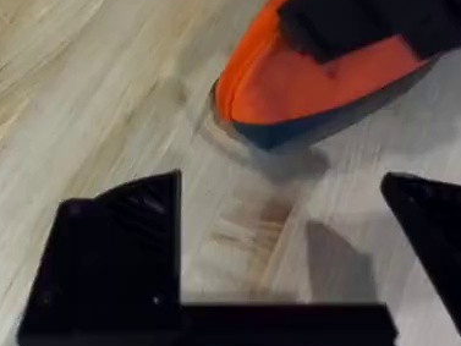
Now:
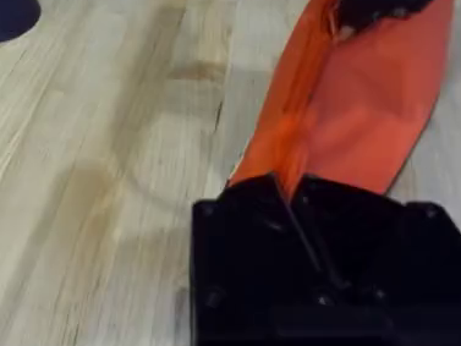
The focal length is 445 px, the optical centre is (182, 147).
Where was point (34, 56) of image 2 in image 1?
out of view
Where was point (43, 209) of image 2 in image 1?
[127, 32]
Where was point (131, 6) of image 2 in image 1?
out of view
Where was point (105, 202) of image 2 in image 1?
[171, 38]
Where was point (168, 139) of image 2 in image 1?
[230, 5]
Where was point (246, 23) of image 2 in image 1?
out of view
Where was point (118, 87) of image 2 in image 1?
out of view
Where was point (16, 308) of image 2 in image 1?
[97, 89]
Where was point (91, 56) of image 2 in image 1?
out of view
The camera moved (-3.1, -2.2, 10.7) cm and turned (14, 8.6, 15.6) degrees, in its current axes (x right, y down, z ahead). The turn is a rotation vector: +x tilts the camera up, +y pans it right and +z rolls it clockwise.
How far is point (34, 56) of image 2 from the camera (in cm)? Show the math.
Same point in image 1: out of view, so can't triangulate
Depth by eye ~ 37.2 cm
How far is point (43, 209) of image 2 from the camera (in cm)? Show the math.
Same point in image 1: (127, 32)
Lens distortion: small
With the camera's turn undone = (127, 32) rotated by (-14, -8.6, -15.6) degrees = (46, 168)
Shift in y = 168 - 209 = -41 px
Pixels from centre = 168 - 147 = 21 px
Depth = (focal length * move down - pixels from centre * move ahead) / shift = (445 * (-2.2) - 21 * 10.7) / (-41) = (-979 - 224.7) / (-41) = -1203.7 / (-41) = 29.4 cm
